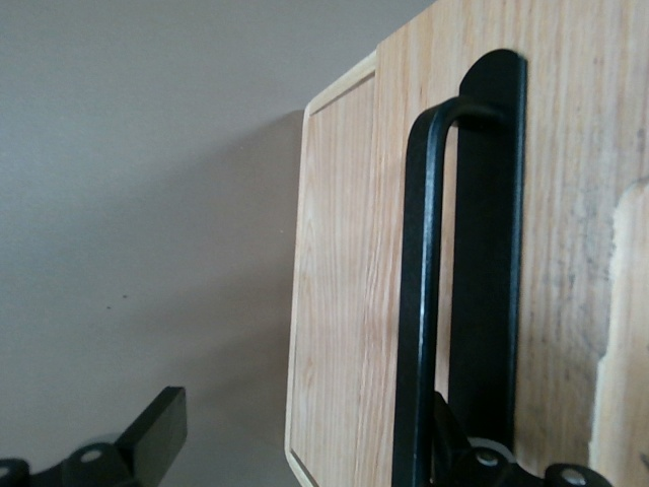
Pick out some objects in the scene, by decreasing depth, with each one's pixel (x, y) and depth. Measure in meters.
- black metal door handle: [488, 110], 0.137 m
- wooden door: [582, 393], 0.116 m

